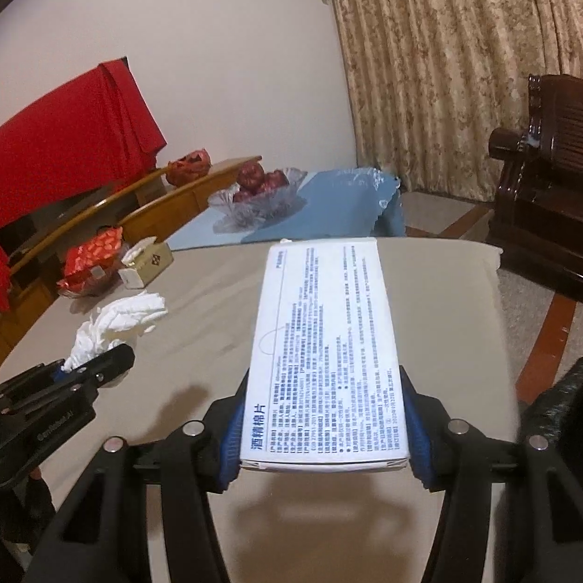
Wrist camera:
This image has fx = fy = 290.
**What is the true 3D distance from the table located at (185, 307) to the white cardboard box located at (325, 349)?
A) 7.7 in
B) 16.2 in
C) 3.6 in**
B)

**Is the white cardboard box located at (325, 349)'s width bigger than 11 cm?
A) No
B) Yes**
A)

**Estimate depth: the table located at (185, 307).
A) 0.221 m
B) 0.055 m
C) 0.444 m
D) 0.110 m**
C)

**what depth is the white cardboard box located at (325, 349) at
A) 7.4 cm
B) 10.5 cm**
B)

